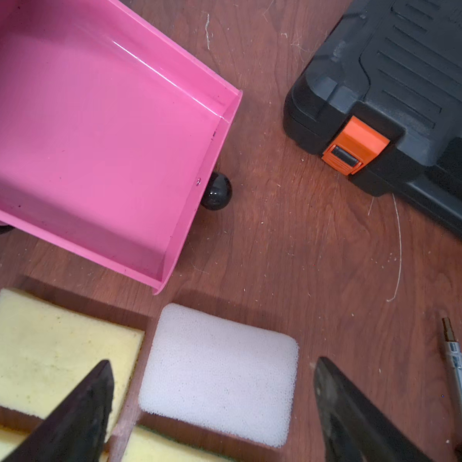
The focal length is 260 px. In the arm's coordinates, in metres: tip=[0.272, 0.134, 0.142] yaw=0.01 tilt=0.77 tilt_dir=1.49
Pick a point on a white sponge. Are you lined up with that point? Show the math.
White sponge: at (221, 368)
Spot straight below the gripper: (203, 342)
Error right in the picture: about 0.014 m
Error up in the picture: about -0.017 m
Picture right, in the arm's axes = (cos(yaw), sin(yaw)) = (cos(0.01), sin(0.01)) = (1.000, 0.010)
Picture up, in the arm's axes = (-sin(yaw), cos(yaw)) = (-0.010, 1.000)
Move = error right * picture right + error up * picture up = 0.014 * (1.000, 0.010) + (-0.017) * (-0.010, 1.000) = (0.014, -0.017) m
Target = tip + move = (0.272, 0.134) + (0.014, -0.017) = (0.286, 0.117) m
Length of the move = sqrt(0.014^2 + (-0.017)^2) = 0.022 m
Lined up (within 0.02 m)? 0.022 >= 0.02, so no
